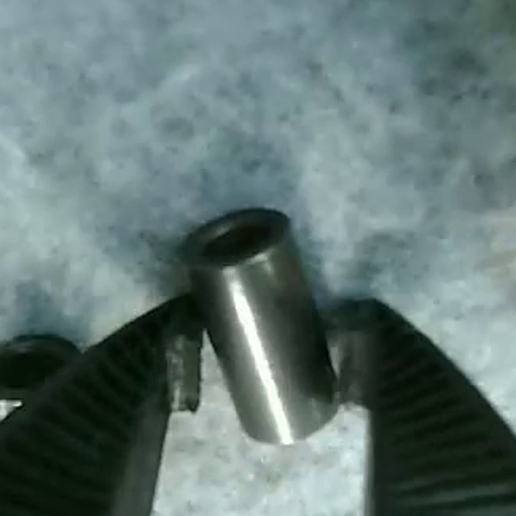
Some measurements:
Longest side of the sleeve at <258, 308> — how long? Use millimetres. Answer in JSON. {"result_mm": 37}
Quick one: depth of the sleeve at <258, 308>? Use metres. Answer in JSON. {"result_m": 0.102}
